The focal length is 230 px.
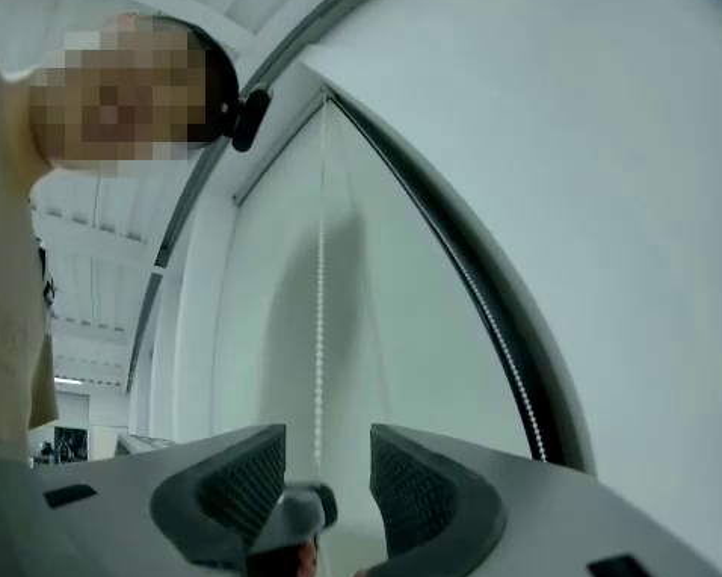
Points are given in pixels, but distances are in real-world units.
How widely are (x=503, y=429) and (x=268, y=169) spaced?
1276 mm

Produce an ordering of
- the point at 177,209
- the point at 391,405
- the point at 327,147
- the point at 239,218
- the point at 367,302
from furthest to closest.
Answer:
the point at 177,209 > the point at 239,218 > the point at 327,147 > the point at 367,302 > the point at 391,405

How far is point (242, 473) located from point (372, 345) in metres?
0.260

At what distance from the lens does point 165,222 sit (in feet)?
3.890

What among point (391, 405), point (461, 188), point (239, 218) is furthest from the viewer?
point (239, 218)

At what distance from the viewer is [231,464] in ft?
0.185

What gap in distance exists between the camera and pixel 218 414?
1.694 ft

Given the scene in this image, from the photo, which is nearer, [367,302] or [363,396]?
[363,396]

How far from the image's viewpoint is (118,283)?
60.46 inches

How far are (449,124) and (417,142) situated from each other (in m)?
0.037

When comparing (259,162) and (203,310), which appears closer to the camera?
(203,310)

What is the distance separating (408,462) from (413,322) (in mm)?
227

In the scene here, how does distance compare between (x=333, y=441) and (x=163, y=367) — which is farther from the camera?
(x=163, y=367)

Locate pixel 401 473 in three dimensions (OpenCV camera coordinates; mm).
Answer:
(18, 73, 75)

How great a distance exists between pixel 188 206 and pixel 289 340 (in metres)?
1.525

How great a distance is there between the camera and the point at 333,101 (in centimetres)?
82.6

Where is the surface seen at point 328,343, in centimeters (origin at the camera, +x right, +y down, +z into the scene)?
(-5.2, 9.0, 36.2)

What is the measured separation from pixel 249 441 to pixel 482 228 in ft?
0.643

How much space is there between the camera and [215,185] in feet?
3.474

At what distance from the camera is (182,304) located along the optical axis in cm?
66.8

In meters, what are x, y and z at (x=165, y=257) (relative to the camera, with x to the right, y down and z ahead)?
(-1.588, -0.299, 1.485)

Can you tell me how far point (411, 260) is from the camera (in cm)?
32.7

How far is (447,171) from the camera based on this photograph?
0.627 ft
